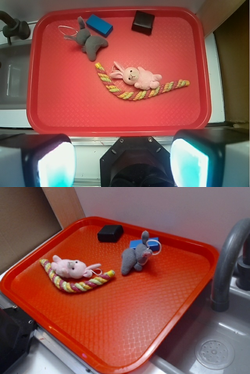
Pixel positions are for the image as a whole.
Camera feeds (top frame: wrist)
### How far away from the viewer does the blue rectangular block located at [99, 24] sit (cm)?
Roughly 32.0 centimetres.

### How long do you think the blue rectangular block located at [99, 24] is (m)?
Roughly 0.068 metres.

